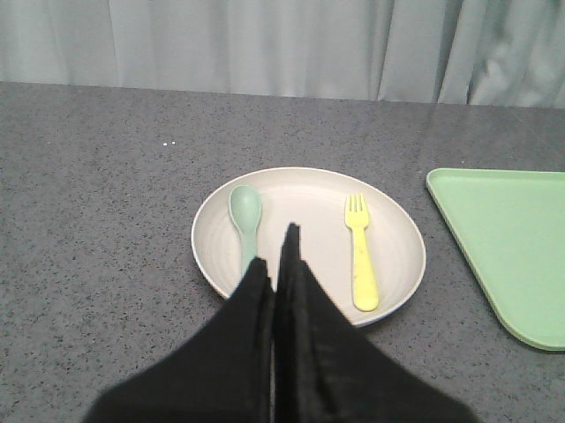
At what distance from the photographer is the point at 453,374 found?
0.344 m

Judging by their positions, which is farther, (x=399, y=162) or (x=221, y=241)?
(x=399, y=162)

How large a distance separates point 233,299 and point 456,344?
33.0 centimetres

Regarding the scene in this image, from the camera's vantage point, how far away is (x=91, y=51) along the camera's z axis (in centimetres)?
69.4

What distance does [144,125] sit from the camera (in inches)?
24.94

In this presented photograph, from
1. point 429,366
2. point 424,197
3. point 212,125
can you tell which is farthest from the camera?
point 212,125

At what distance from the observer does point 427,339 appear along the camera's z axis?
0.370 m

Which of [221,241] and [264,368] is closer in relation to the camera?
[264,368]

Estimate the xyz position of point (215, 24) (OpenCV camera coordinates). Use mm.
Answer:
(-106, -263, 681)

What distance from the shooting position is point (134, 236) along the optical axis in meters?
0.445

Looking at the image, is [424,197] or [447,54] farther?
[447,54]

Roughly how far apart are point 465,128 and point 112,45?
0.579 m

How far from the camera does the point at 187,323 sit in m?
0.364

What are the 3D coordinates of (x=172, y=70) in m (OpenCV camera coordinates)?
(-0.183, -0.201, 0.719)

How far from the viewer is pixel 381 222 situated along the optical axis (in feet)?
1.543

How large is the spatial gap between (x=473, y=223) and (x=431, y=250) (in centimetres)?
7.5

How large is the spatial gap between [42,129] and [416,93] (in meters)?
0.599

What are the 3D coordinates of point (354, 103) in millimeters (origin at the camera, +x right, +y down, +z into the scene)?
(123, -153, 751)

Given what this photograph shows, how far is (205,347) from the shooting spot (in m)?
0.074

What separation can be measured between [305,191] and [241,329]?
0.430 meters

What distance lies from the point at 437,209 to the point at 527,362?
0.201 m

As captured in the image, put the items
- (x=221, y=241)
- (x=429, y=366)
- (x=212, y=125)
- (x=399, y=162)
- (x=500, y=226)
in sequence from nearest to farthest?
1. (x=429, y=366)
2. (x=221, y=241)
3. (x=500, y=226)
4. (x=399, y=162)
5. (x=212, y=125)

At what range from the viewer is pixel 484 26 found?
27.97 inches
